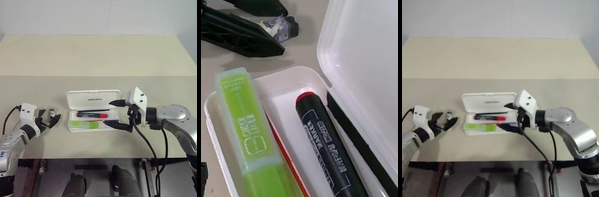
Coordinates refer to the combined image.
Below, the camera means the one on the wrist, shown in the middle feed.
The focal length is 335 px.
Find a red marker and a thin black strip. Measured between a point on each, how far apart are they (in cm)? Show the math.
Red marker: pixel (343, 187), depth ≈ 19.2 cm
Thin black strip: pixel (384, 187), depth ≈ 20.3 cm
Gap in the image plane ≈ 2.7 cm
Depth gap = 20.3 − 19.2 = 1.1 cm
Straight-line distance = √(gap in the image plane² + depth gap²) = √(2.7² + 1.1²) = 2.9 cm
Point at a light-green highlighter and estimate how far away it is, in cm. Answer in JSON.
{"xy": [256, 152], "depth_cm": 20.3}
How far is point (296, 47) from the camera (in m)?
0.313
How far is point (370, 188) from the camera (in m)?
0.208
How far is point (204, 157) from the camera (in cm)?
23.8
